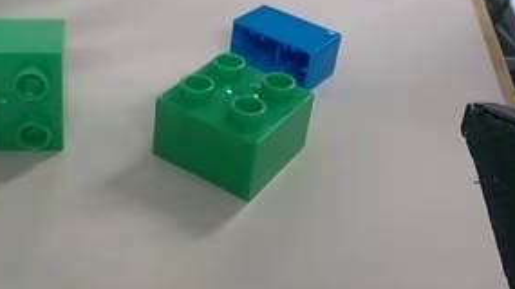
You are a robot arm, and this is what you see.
The green block at (x=232, y=123) is roughly 4.0 cm across.
